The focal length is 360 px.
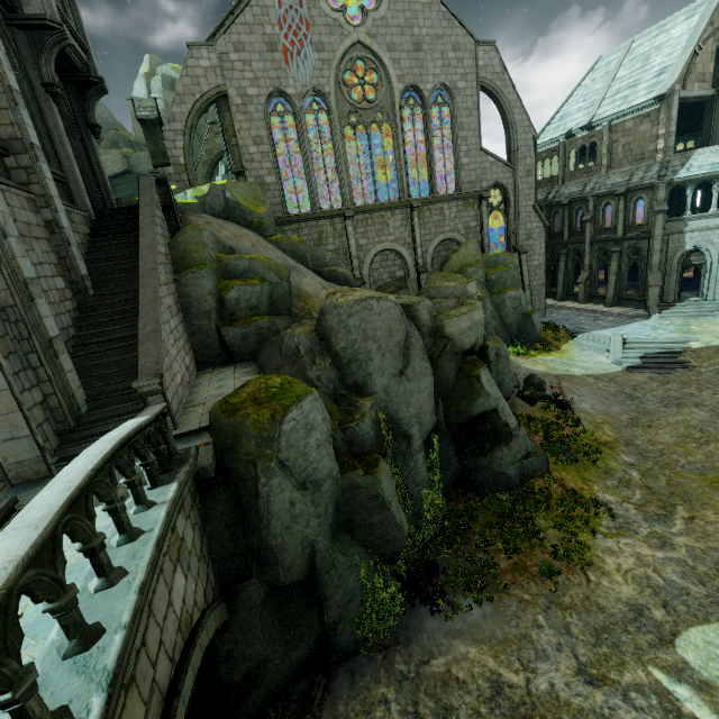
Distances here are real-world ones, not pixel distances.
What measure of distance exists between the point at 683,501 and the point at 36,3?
26210 millimetres

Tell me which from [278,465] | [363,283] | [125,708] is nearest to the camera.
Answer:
[125,708]

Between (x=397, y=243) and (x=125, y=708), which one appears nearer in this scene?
(x=125, y=708)

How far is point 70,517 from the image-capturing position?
3.25 meters

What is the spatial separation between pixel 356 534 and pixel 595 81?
4162cm

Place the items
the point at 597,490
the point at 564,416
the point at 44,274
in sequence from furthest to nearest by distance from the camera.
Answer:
the point at 564,416 → the point at 597,490 → the point at 44,274

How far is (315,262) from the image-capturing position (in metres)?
22.5

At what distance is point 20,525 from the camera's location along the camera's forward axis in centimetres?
283

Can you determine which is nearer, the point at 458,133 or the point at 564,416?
the point at 564,416

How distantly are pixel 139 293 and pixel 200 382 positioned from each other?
3.37 meters

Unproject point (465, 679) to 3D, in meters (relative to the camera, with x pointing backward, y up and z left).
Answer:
(-8.24, -7.33, -2.43)

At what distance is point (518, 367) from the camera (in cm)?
1989

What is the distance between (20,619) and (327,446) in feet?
17.8

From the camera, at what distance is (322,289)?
17.0 meters

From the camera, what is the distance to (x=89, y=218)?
1299 centimetres

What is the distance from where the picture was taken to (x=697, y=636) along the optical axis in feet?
27.3

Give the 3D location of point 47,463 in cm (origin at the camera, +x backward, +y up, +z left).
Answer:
(-751, -217, 651)

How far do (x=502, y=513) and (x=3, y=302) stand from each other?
1460 centimetres

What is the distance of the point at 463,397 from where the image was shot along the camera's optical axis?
12648mm

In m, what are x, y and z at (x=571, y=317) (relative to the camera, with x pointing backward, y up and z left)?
(-29.98, 3.51, -17.66)

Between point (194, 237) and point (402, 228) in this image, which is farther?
point (402, 228)

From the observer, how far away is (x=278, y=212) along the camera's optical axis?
2292 centimetres

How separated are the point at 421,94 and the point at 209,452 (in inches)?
1042
